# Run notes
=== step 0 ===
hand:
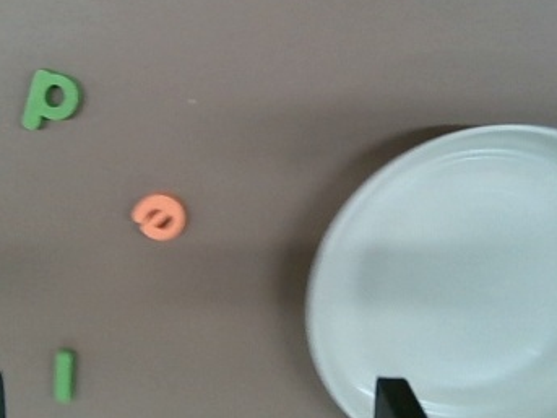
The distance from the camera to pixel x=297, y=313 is 37.1 centimetres.
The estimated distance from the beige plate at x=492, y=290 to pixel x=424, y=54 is 14.2 centimetres.
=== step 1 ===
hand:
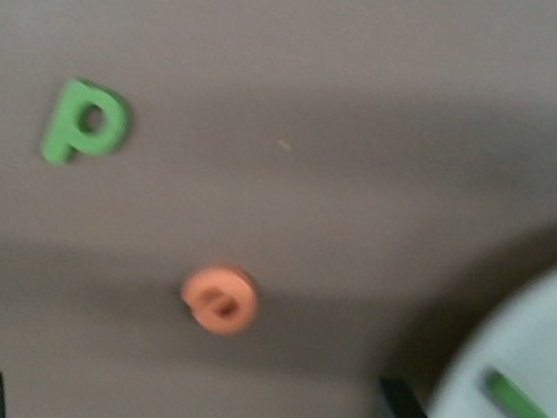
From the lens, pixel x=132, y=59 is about 22.2 centimetres away.
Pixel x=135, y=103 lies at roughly 22.7 centimetres from the camera.
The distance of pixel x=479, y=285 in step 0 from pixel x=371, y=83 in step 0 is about 13.4 centimetres.
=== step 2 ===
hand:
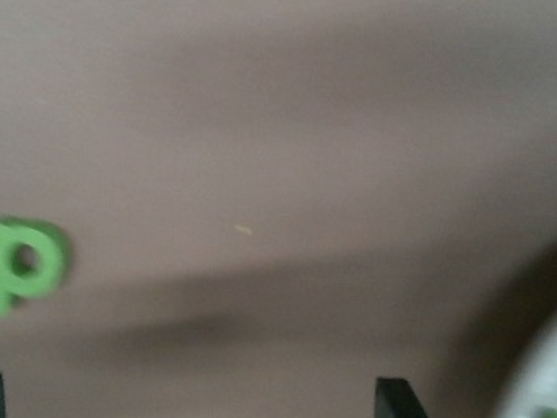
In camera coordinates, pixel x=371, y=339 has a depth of 22.2 centimetres.
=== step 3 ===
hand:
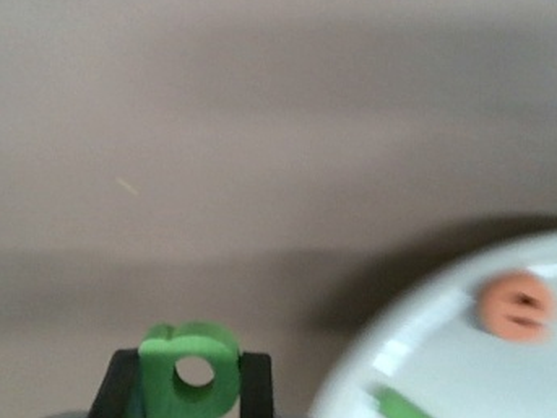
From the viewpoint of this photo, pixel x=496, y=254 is 21.4 centimetres away.
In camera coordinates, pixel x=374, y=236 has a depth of 23.3 centimetres.
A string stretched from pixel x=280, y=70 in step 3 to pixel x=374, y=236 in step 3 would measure 7.0 centimetres.
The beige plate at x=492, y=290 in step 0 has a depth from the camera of 37.4 centimetres.
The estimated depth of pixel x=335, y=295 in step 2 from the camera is 21.6 centimetres.
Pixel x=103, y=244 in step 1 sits 24.3 centimetres from the camera.
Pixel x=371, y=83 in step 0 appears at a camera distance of 33.5 centimetres.
